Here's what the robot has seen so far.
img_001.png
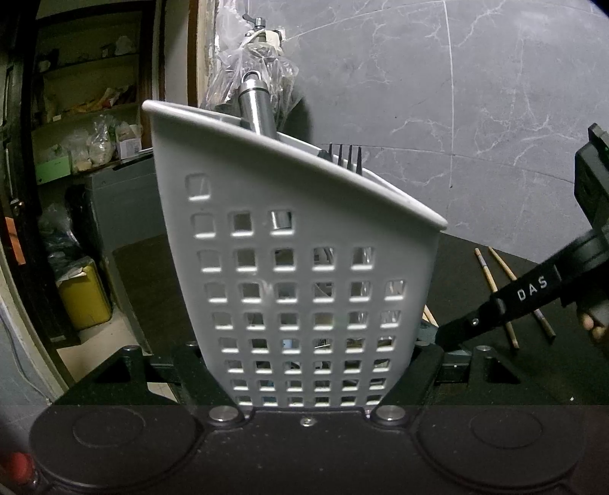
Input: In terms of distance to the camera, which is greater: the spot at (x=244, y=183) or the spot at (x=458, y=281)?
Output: The spot at (x=458, y=281)
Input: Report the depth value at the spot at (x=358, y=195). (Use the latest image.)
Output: 6 centimeters
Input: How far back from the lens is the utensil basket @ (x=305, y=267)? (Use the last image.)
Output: 7 centimeters
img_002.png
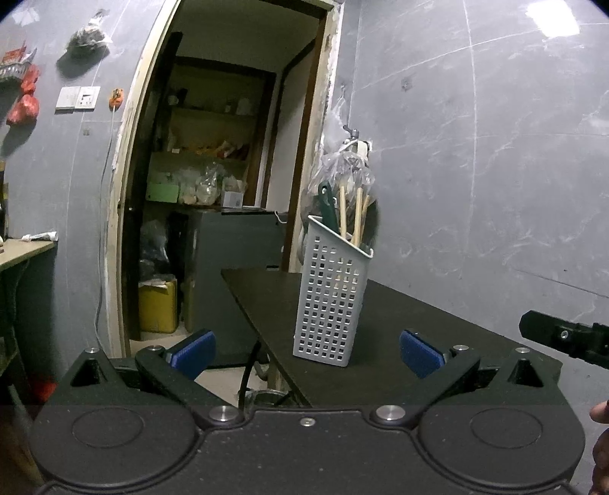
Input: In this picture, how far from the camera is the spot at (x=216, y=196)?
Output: 209 centimeters
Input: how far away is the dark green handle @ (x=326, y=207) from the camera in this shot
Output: 40 centimeters
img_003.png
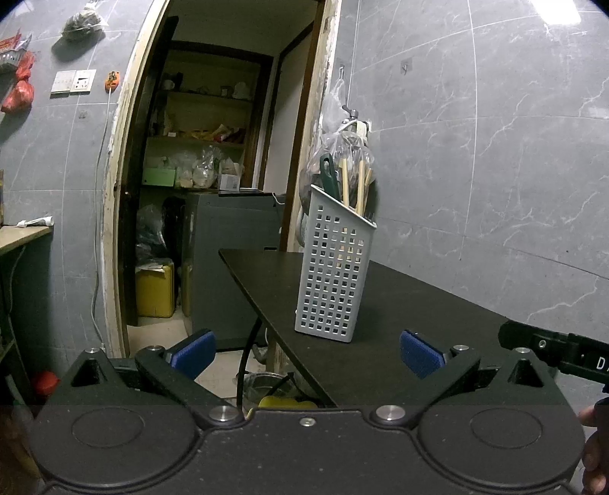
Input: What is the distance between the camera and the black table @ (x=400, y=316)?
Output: 44 centimeters
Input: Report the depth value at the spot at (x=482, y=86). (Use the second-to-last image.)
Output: 52 centimeters
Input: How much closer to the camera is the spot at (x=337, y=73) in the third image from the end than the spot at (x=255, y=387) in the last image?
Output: 57 centimeters
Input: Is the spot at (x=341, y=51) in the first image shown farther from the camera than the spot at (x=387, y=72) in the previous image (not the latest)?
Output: No
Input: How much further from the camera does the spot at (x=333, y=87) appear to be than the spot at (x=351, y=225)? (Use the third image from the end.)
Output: 47 centimeters
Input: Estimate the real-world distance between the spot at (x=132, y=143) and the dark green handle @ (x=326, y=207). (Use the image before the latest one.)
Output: 81 centimeters
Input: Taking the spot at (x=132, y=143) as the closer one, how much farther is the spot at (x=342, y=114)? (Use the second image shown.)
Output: 23 centimeters
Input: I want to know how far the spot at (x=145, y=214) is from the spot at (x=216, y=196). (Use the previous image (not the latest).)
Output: 57 centimeters
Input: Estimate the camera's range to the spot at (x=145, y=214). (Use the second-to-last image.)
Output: 183 centimeters
